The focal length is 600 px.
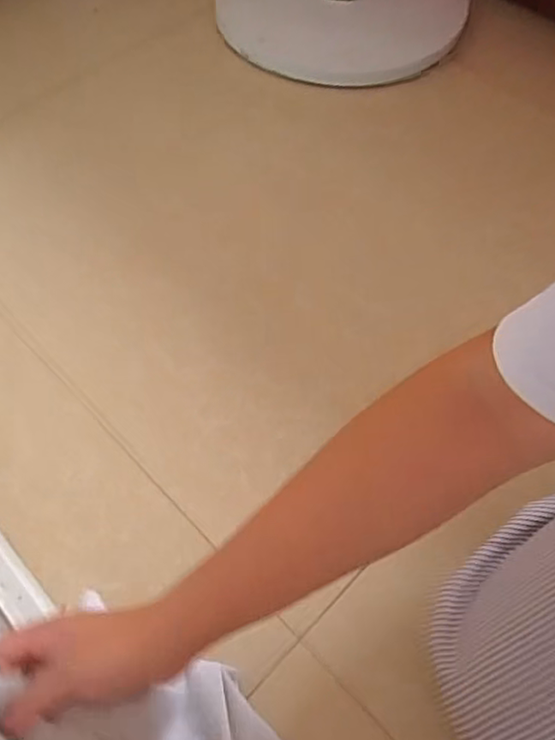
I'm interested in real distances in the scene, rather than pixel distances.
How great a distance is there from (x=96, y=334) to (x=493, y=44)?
78.3 centimetres

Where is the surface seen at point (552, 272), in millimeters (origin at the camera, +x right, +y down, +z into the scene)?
(328, -121, 775)

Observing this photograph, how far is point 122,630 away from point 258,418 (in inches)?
13.56

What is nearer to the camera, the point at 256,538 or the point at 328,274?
the point at 256,538

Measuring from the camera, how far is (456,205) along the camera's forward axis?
0.88 meters

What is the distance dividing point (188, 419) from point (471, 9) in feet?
2.71

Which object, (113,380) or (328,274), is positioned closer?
(113,380)

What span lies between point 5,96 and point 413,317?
2.369 feet

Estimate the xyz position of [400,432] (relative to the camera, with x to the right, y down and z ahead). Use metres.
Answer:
(0.065, 0.034, 0.346)

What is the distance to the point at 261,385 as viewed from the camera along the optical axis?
0.70 meters

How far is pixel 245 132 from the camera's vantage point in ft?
3.06

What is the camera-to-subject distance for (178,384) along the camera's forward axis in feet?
2.23

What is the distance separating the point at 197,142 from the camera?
918 millimetres

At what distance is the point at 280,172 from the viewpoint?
90.4 centimetres

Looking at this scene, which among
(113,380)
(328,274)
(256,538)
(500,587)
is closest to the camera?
(256,538)

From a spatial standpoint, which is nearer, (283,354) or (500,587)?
(500,587)

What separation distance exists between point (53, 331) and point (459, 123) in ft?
2.25

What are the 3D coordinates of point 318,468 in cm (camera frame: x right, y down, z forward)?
(2.1, 5.8, 36.7)

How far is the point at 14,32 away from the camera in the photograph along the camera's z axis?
95.6 centimetres

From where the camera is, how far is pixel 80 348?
679mm

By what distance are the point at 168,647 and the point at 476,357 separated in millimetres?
244

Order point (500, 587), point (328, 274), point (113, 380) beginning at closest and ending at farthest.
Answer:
point (500, 587) < point (113, 380) < point (328, 274)

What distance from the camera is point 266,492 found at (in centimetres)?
64.5
